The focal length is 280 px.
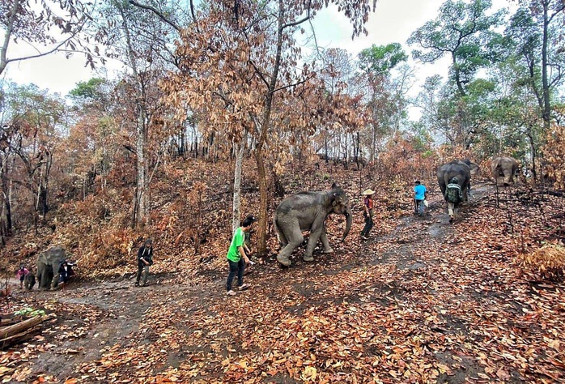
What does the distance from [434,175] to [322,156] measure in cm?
1305

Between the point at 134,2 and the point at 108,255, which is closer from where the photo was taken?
the point at 134,2

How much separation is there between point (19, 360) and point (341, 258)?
7.29 metres

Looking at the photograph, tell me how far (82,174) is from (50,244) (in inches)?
339

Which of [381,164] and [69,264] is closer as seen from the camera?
[69,264]

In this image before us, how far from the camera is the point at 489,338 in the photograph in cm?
424

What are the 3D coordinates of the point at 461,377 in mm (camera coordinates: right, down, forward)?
(2269, 2340, 3588)

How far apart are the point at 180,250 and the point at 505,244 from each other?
39.1ft

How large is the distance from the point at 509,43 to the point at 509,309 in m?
25.3

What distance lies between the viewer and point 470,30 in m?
24.2

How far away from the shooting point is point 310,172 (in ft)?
70.3

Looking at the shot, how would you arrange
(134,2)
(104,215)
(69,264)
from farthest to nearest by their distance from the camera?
(104,215) > (69,264) > (134,2)

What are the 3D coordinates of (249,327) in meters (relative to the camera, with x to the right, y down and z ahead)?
(-0.62, 2.55, 5.33)

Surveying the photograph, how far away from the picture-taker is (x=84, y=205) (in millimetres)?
19891

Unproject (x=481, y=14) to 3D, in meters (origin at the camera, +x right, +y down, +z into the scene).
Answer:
(16.38, -14.65, 23.38)

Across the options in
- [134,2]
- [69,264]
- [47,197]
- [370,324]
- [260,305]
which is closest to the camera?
[370,324]

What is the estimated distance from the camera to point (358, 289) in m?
6.25

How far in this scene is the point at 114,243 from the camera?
13555 millimetres

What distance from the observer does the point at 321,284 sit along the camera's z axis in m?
6.84

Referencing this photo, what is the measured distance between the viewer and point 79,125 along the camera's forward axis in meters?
23.8

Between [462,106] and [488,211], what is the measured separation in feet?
45.7

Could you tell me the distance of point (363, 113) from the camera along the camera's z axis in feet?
30.1

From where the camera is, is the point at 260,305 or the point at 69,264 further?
the point at 69,264
